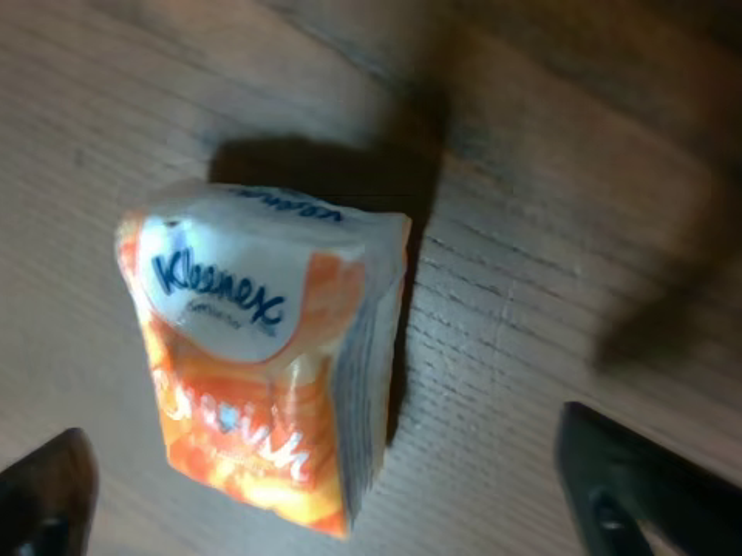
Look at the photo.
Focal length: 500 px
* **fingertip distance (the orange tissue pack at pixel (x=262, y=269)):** 1.5 inches
